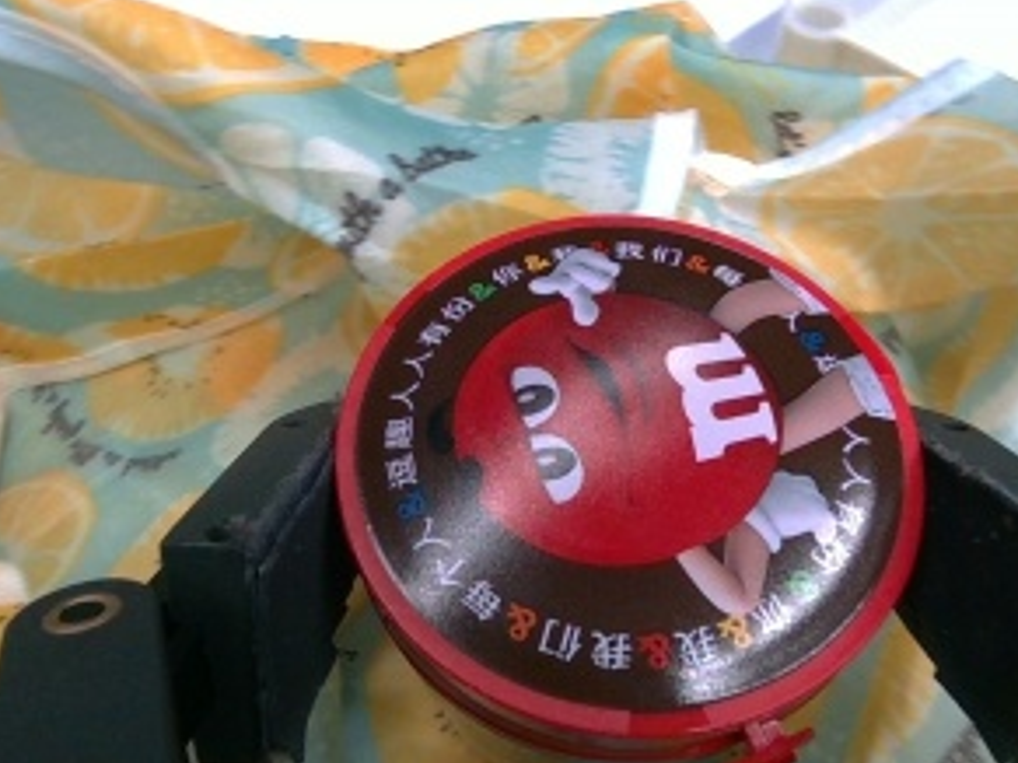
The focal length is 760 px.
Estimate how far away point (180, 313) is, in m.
0.160
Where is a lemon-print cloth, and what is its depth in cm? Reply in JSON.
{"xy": [134, 201], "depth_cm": 14.4}
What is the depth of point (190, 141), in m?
0.111
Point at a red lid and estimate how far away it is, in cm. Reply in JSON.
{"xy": [631, 456], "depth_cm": 7.7}
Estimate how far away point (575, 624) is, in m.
0.069
